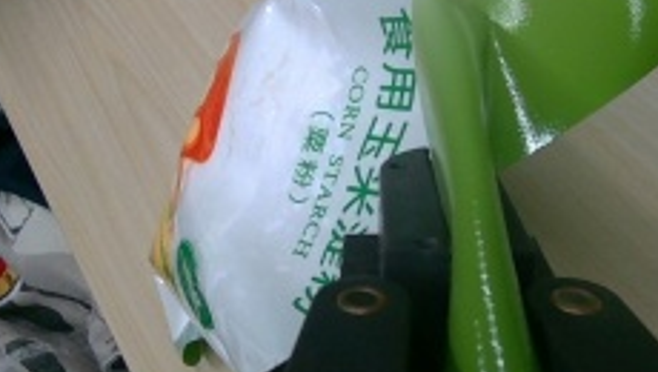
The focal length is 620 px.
I want to know how far the spot at column 330, row 313 is from the camera. A rough figure will do. The spot at column 330, row 313 sits about 3 inches away.
Give me the depth of the spot at column 393, row 210. A rough figure will do. Estimated at 3 inches.
I'd like the distance from the camera to the spot at column 44, row 164. A rough figure will do. The spot at column 44, row 164 sits about 12 inches away.
Estimate the distance between the camera and the spot at column 32, row 238. A rough figure will do. Maybe 12 inches.
How far is the spot at column 81, row 201 from me, looking through this camera? A rough figure will do. That's 11 inches.
Tell me which of the spot at column 1, row 175 and the spot at column 625, row 367 is more distant from the lens. Farther: the spot at column 1, row 175
Compute the norm of the vector from the spot at column 44, row 164 to the spot at column 330, row 313. A rough figure will do. My estimate is 11 inches.
